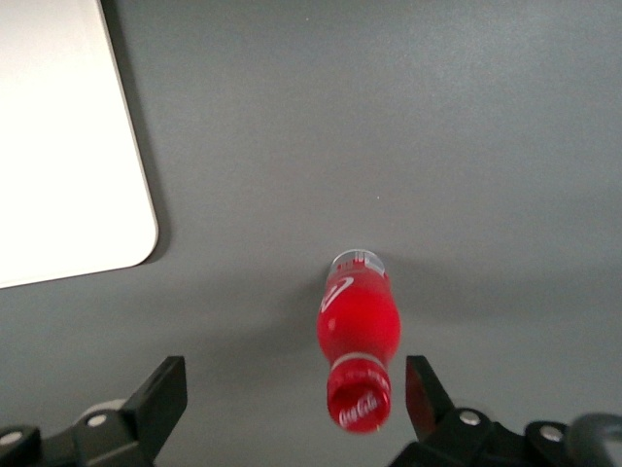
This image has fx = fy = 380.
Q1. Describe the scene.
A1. A small red bottle with white lettering stands on a plain grey surface, between the two black jaws of a gripper at the bottom of the view. Part of a flat white object with a rounded corner shows at the upper left.

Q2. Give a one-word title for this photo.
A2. Bottle

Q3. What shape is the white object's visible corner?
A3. Rounded

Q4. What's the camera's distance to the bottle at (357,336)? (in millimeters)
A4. 187

